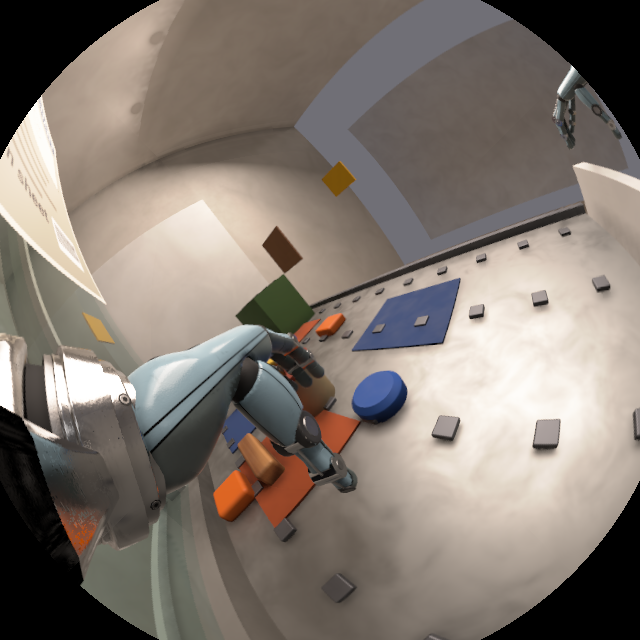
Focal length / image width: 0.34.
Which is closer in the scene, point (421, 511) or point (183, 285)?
point (421, 511)

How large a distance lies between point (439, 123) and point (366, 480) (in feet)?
15.111

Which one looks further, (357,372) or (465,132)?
(465,132)

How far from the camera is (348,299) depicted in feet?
2.509

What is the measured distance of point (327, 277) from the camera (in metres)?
2.140

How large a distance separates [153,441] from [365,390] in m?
0.260

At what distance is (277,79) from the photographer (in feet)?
3.879

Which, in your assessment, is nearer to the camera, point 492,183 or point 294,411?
point 294,411

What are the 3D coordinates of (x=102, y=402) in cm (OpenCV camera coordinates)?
(-5.0, 1.9, 2.9)

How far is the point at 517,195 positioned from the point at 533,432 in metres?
4.513

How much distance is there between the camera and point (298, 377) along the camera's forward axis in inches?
9.32

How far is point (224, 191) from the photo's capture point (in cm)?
165.0

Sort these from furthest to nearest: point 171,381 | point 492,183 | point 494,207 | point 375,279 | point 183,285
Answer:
point 494,207 > point 492,183 > point 183,285 > point 375,279 > point 171,381

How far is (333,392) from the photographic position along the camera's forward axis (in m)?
0.350

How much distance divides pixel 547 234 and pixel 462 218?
4227 mm

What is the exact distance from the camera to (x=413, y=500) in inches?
5.07

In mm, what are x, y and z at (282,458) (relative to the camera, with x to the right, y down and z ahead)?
(-57, 211, 279)

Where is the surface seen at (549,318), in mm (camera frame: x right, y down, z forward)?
(270, -2, 150)

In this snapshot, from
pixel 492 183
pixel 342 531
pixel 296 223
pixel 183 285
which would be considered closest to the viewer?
pixel 342 531

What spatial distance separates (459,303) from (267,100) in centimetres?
280.7

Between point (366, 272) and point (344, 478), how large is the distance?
8.237 ft

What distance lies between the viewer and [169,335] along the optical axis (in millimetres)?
947

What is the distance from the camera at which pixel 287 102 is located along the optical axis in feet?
5.455
